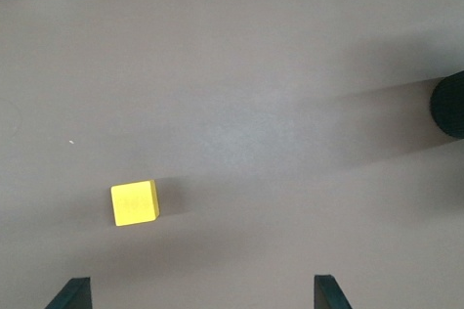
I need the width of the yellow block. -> 53 mm
